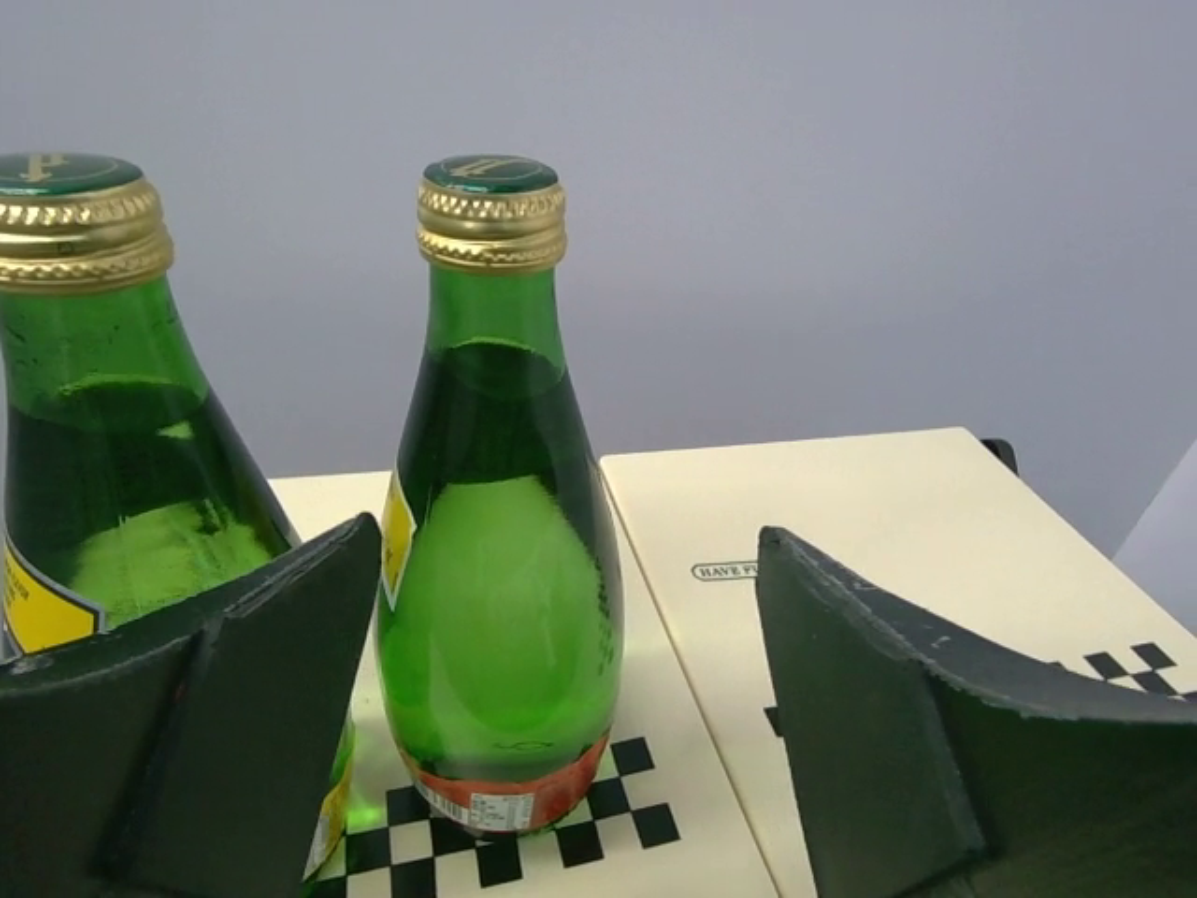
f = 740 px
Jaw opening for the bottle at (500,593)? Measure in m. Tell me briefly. Just about 0.052 meters.
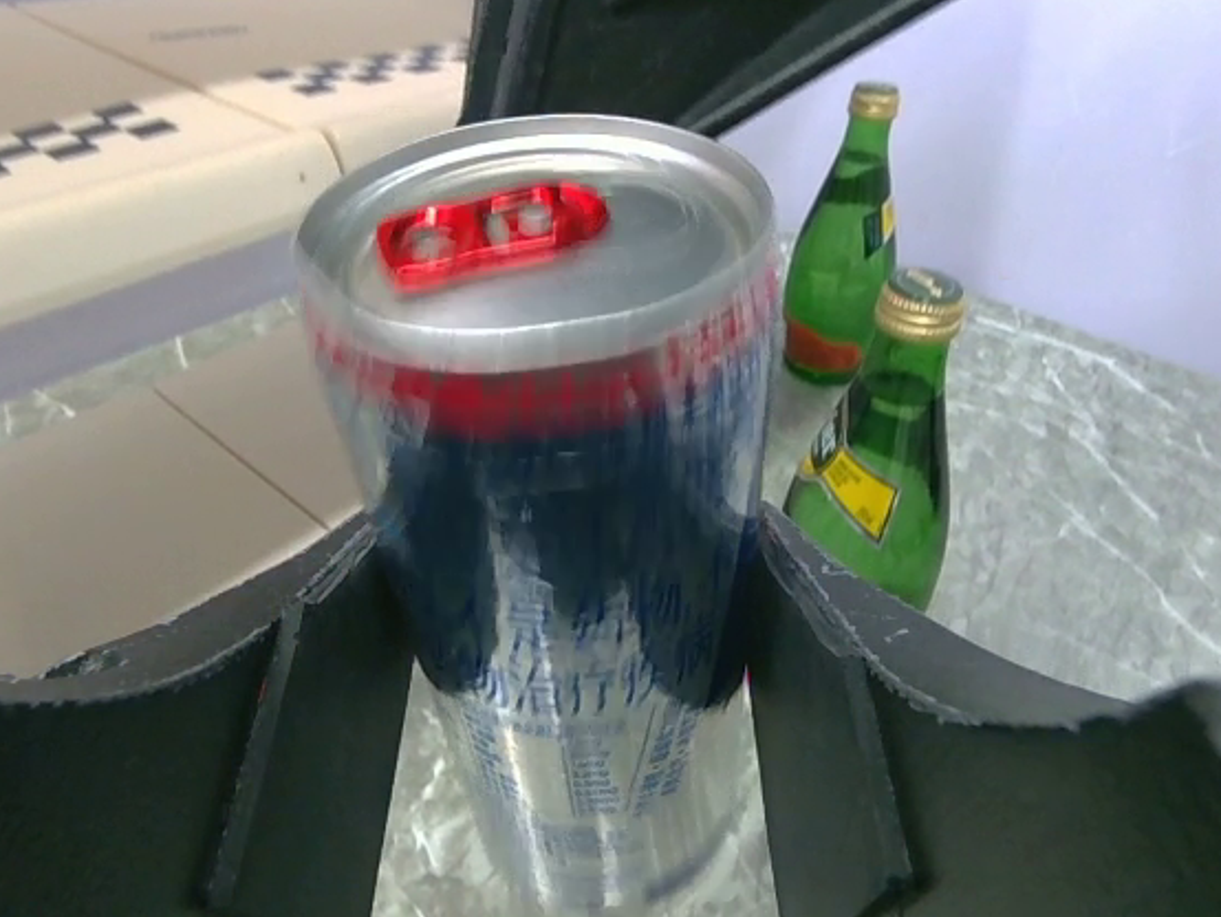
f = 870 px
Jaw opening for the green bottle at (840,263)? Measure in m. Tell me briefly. Just about 0.056 meters.
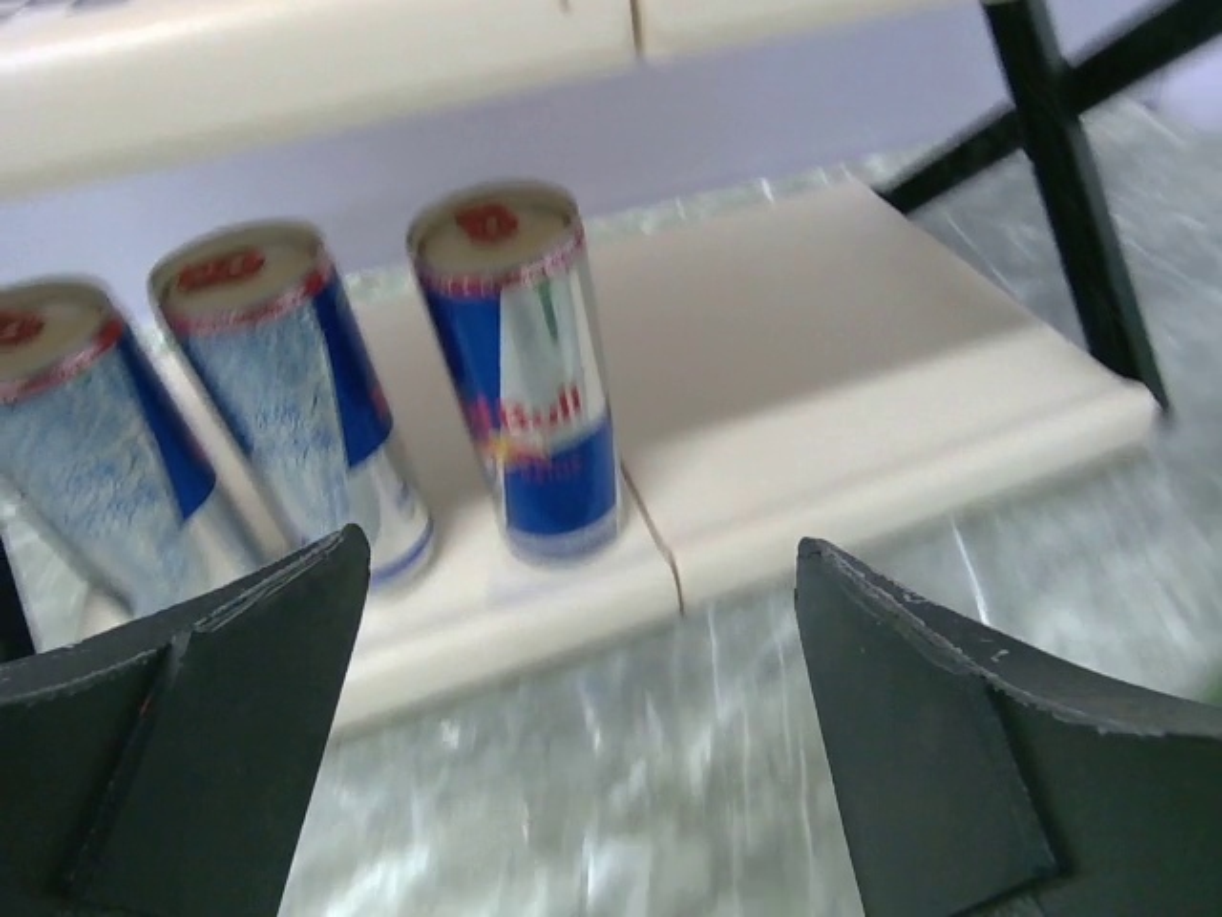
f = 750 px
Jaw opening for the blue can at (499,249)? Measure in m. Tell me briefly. Just about 0.048 meters.
